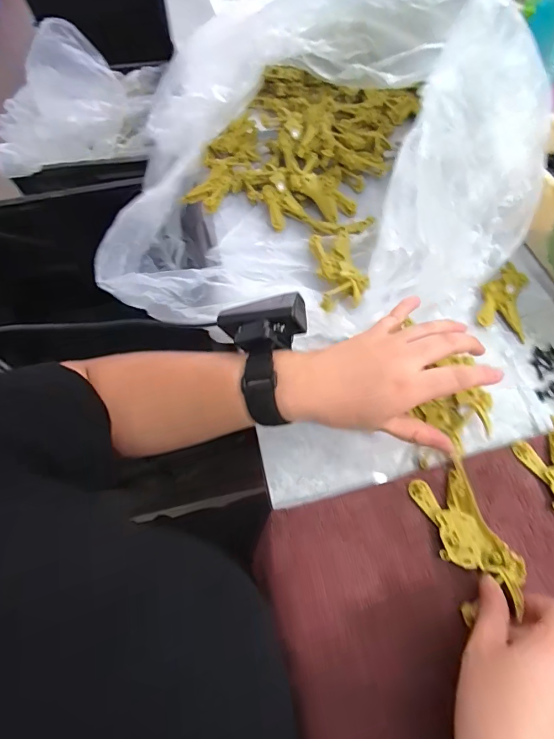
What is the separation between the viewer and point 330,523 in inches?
13.29

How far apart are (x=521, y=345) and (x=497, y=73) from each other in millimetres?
269

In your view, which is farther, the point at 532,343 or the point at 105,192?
the point at 105,192

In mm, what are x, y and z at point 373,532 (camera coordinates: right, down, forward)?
(78, 118, 336)

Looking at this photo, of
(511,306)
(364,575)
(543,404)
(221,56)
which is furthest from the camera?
(221,56)

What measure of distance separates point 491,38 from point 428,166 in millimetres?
151

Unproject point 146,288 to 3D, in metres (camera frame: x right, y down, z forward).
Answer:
(-0.131, -0.092, 0.427)

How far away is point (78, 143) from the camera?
741 millimetres

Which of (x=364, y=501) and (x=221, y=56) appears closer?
(x=364, y=501)

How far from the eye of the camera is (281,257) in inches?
18.17

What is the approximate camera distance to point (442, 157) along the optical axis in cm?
34.6

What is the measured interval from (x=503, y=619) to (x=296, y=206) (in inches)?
17.38

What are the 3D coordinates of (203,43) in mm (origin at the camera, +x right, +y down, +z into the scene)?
(-105, -474, 520)

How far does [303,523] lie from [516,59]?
1.505 ft

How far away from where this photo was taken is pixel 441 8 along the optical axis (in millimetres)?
433

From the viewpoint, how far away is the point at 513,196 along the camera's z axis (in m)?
0.336

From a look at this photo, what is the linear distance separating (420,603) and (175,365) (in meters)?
0.253

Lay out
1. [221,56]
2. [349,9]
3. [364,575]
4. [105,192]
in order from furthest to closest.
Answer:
1. [105,192]
2. [221,56]
3. [349,9]
4. [364,575]

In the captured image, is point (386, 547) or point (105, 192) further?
point (105, 192)

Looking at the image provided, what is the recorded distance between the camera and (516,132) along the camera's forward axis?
1.061 ft

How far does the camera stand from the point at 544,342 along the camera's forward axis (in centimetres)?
38.8

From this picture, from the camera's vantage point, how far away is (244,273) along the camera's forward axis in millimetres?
462

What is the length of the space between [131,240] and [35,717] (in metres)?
0.403
